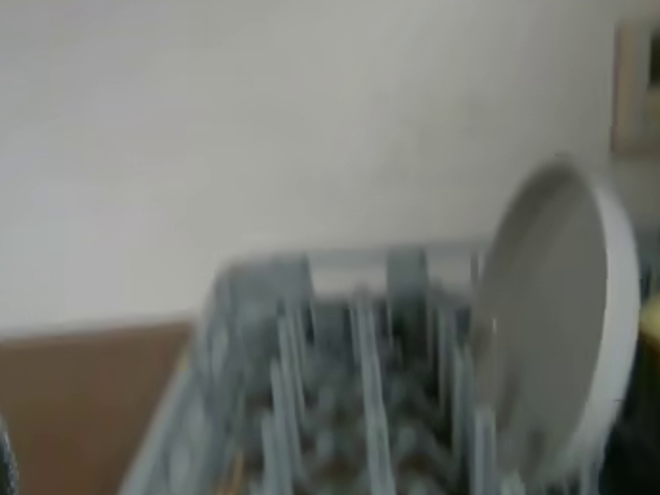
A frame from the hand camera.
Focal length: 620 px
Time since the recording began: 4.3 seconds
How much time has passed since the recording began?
4.3 seconds have passed since the recording began.

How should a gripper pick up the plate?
Grip it gently by its rim and lift it straight up so it clears the prongs.

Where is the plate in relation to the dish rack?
The plate is standing upright in the dish rack.

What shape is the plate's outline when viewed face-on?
Round

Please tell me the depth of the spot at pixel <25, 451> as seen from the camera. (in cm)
From where the picture was taken, the spot at pixel <25, 451> is about 46.8cm away.

